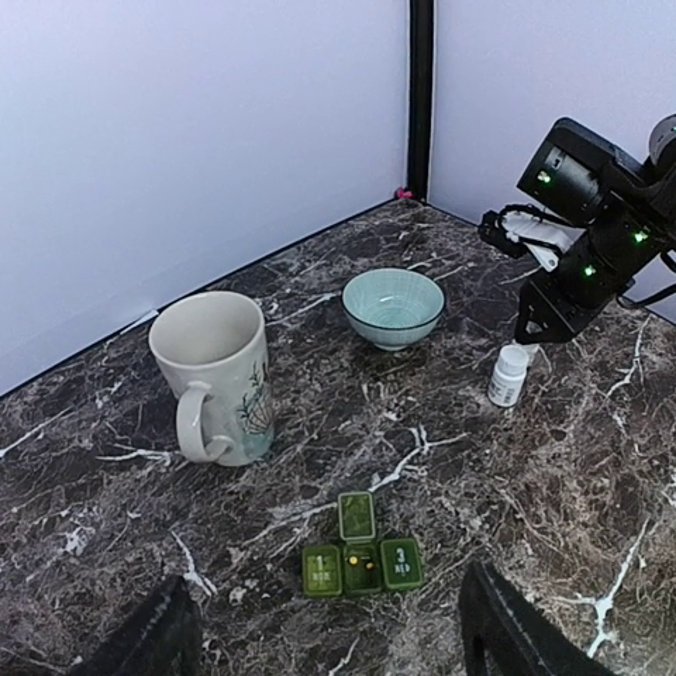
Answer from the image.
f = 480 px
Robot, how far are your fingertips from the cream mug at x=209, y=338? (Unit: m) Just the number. 0.335
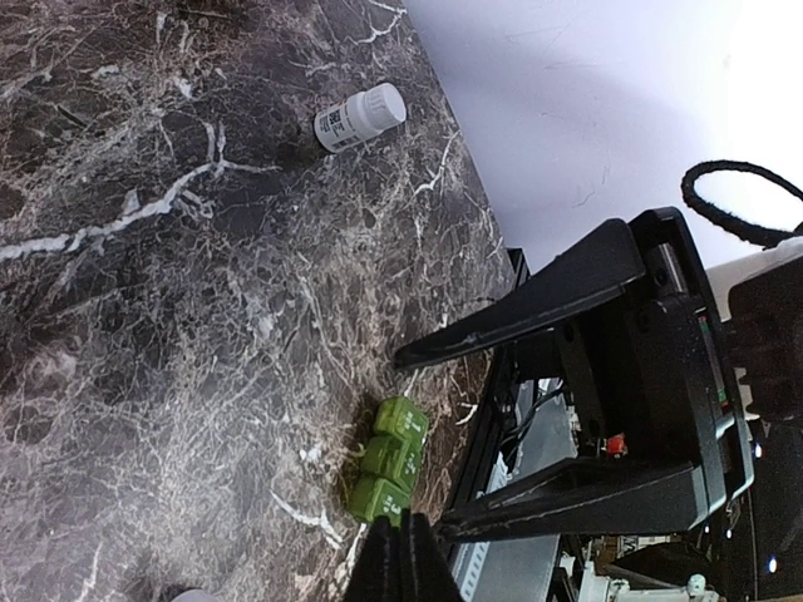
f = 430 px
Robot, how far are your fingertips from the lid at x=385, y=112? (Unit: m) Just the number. 0.241
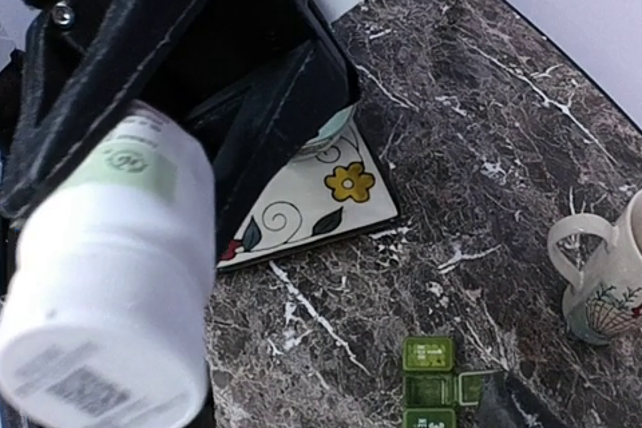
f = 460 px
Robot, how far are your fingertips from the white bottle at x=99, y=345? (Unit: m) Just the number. 0.069
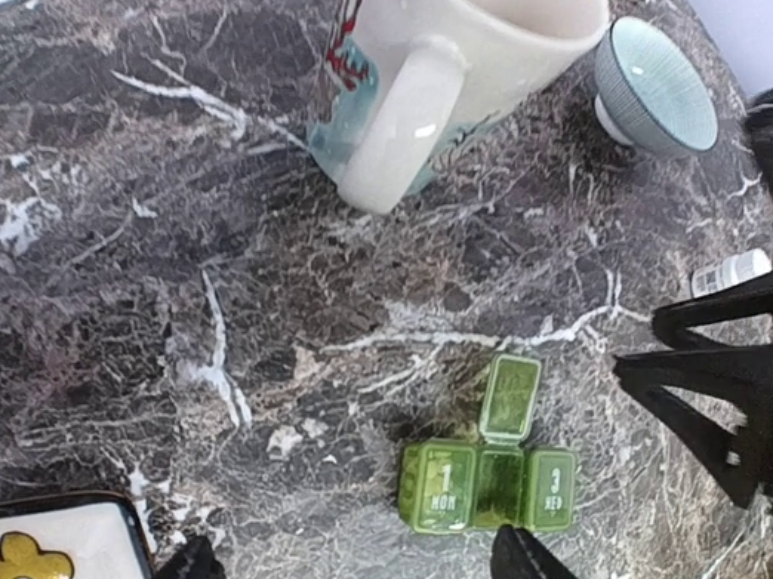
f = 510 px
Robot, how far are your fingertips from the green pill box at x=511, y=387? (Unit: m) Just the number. 0.152
